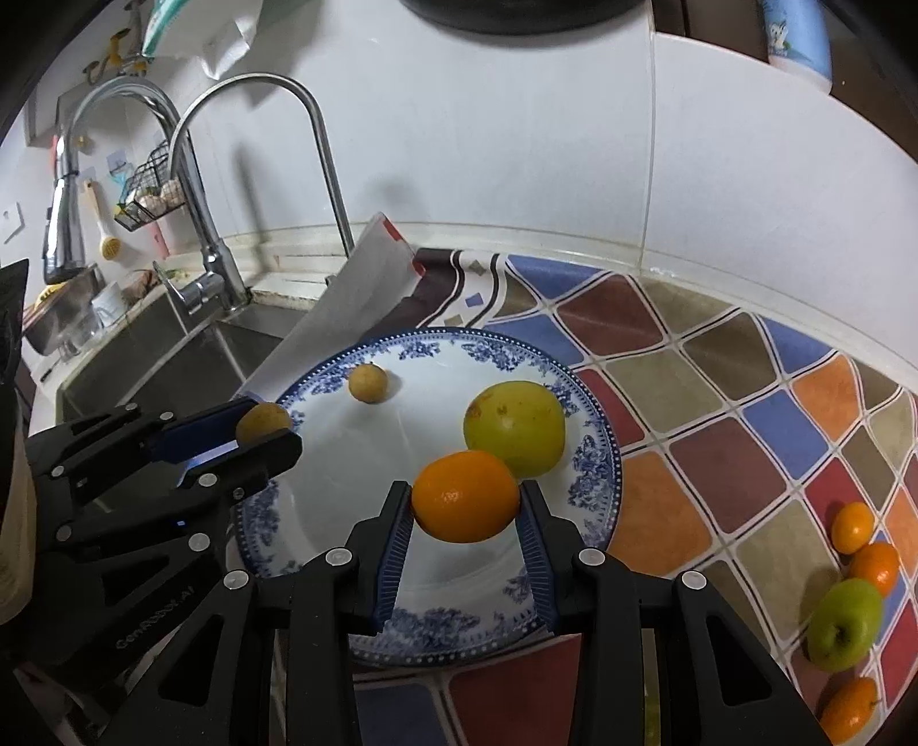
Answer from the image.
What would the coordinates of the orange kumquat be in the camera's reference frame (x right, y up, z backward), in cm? (0.1, -3.0, -10.2)
